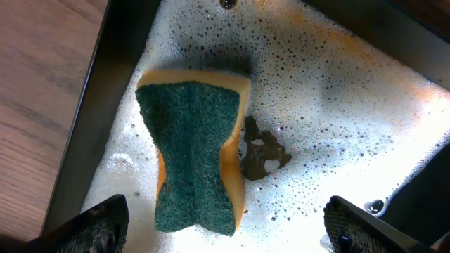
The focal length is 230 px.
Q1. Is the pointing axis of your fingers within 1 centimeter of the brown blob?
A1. nope

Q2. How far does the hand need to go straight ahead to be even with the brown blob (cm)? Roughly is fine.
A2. 5

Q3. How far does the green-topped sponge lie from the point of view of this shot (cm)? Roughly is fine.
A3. 11

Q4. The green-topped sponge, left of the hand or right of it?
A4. left

